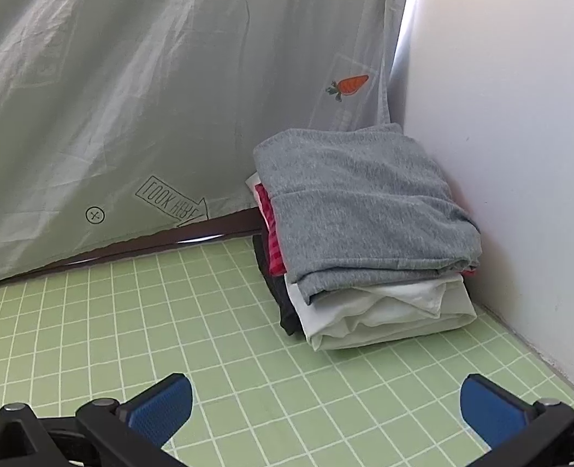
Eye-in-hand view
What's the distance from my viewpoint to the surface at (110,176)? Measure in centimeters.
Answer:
55.3
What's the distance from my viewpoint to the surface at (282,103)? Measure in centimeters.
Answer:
62.9
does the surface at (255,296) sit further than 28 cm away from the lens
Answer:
yep
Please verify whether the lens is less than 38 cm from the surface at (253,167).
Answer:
nope
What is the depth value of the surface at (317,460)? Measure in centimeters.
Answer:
32.7
